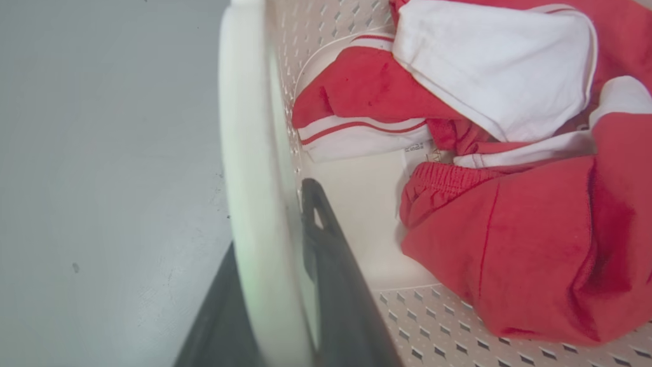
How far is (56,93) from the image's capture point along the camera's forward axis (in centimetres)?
42.1

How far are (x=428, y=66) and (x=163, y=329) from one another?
0.462 m

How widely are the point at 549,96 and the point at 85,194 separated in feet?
1.796

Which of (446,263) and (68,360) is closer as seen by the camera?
(446,263)

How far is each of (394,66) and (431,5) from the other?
4.7 cm

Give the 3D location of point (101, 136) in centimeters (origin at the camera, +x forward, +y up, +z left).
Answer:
(42.3, 6.9, 33.0)

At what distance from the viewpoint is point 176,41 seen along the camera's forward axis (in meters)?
0.442

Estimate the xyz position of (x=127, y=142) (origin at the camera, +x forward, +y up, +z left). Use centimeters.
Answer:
(42.6, 5.9, 28.9)

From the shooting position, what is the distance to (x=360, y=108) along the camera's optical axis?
9.36 inches

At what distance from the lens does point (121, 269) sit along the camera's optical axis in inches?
16.51

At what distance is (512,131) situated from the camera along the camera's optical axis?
236mm

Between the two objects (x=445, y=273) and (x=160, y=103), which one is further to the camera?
(x=160, y=103)

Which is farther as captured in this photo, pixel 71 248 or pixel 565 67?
pixel 71 248

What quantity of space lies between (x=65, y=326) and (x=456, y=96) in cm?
57.0

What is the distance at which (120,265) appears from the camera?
0.419 metres

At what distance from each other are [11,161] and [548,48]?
0.658 metres

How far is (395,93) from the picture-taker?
0.230 m

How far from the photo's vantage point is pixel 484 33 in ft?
0.706

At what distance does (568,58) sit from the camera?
223mm

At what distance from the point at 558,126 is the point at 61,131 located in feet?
1.946

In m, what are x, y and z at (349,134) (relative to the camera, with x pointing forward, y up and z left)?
(0.257, 0.041, -0.019)
